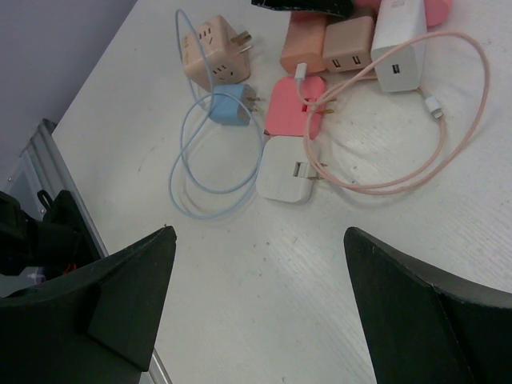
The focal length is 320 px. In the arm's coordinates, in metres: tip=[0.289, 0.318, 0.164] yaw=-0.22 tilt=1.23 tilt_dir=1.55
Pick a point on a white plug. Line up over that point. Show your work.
White plug: at (286, 175)
Spot straight below the gripper: (346, 260)
Gap right in the picture ≈ -0.046 m
Gap up in the picture ≈ 0.081 m
Picture right, in the arm's axes = (cos(yaw), sin(yaw)) = (cos(-0.22), sin(-0.22)) = (0.976, -0.218)
Picture up, in the arm's axes = (-sin(yaw), cos(yaw)) = (0.218, 0.976)
Move = gap right · picture right + gap up · picture up = -0.046 · (0.976, -0.218) + 0.081 · (0.218, 0.976) = (-0.027, 0.089) m
Target = tip + move = (0.289, 0.318) + (-0.027, 0.089) = (0.262, 0.407) m
Distance to move = √((-0.027)² + 0.089²) = 0.093 m
Lined up already (within 0.02 m)? 0.093 ≥ 0.02, so no
